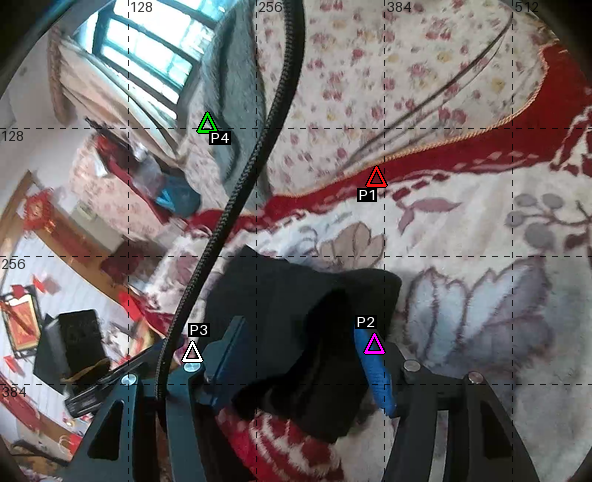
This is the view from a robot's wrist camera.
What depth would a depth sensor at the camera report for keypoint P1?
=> The camera is separated from keypoint P1 by 35.1 centimeters.
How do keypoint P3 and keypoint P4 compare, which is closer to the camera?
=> Between keypoint P3 and keypoint P4, the one closer to the camera is keypoint P3.
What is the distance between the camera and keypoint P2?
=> Measured from the camera, keypoint P2 is 9.2 centimeters away.
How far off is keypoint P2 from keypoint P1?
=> The straight-line distance between keypoint P1 and keypoint P2 is 33.0 centimeters.
